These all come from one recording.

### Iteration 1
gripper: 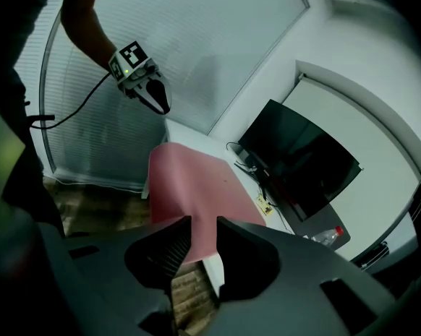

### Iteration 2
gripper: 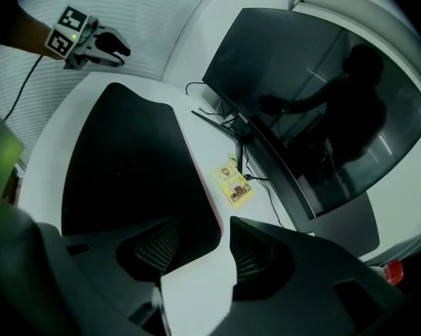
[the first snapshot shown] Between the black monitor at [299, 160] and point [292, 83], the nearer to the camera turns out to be the black monitor at [299, 160].
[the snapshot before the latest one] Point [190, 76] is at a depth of 48.7 centimetres.
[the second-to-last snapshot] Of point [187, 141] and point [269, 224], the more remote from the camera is point [187, 141].
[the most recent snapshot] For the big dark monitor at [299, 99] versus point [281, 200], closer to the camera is the big dark monitor at [299, 99].
